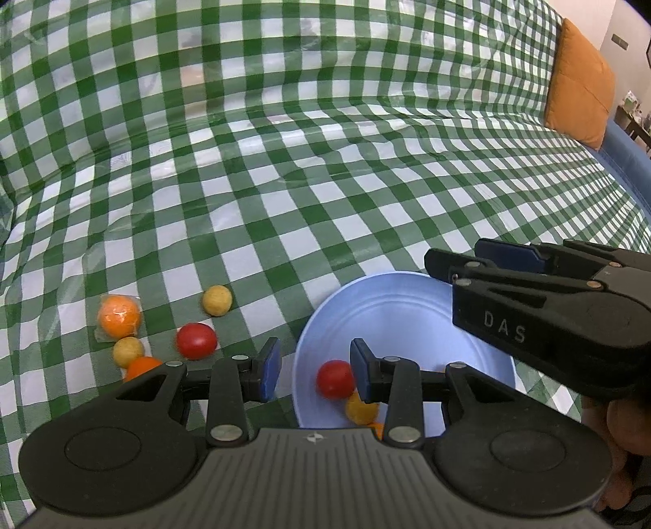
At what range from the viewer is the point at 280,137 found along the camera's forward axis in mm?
393

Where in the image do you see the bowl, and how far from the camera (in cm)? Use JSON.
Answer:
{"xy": [390, 300], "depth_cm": 27.3}

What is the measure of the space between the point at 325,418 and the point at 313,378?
3.3 centimetres

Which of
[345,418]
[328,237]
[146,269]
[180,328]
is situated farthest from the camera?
[328,237]

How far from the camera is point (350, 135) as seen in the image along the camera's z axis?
16.40 inches

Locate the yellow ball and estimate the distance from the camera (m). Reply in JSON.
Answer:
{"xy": [217, 300], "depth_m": 0.248}

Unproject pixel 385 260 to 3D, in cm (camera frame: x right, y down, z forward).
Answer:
(7.0, -1.1, 30.7)

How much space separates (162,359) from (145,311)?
4.9 cm

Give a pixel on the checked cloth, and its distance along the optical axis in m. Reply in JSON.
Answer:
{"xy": [325, 162], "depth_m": 0.379}

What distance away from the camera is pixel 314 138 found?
15.84 inches

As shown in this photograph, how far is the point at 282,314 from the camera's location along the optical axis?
0.868ft

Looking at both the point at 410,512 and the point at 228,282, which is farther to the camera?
the point at 228,282

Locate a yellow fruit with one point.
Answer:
(359, 407)

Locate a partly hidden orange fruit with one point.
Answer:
(140, 365)

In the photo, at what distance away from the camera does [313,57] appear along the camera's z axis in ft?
1.29

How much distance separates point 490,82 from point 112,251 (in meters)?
0.82

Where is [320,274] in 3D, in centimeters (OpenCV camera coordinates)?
(0.3, 0.4, 28.8)

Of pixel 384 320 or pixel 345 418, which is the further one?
pixel 384 320

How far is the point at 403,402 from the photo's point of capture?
0.238 ft

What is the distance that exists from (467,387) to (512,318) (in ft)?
0.11

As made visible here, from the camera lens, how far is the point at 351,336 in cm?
25.2

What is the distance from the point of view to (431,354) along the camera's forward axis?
251 millimetres

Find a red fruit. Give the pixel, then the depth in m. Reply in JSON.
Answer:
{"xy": [196, 341], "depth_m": 0.221}
